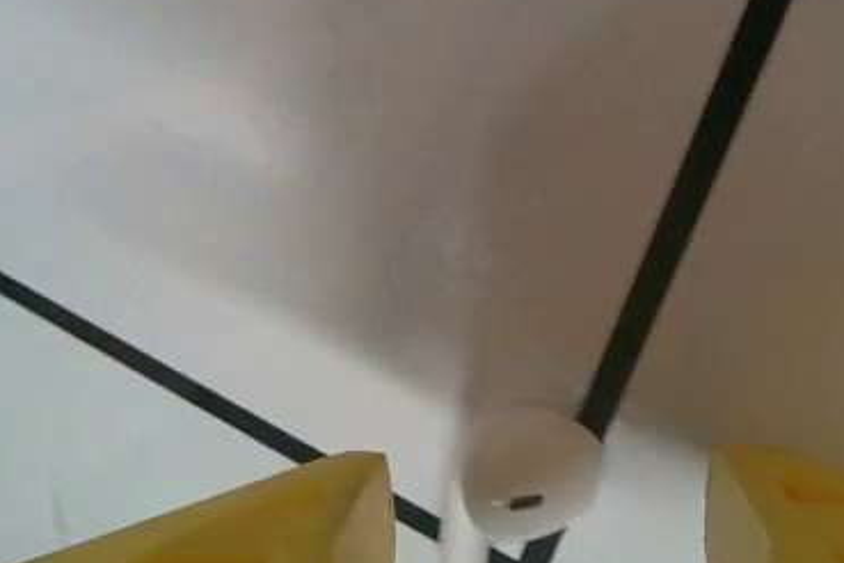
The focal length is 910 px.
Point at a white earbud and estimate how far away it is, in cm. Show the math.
Location: (531, 465)
Opposite edges: (459, 459), (534, 539)
Size in pixels = sqrt((534 - 459)^2 + (539 - 459)^2) = 110 px
Actual size ≈ 1.3 cm
Depth = focal length * actual size / size in pixels = 910 * 1.3 / 110 = 10.8 cm
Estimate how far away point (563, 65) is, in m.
0.10
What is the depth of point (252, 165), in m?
0.11
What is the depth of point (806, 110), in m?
0.09
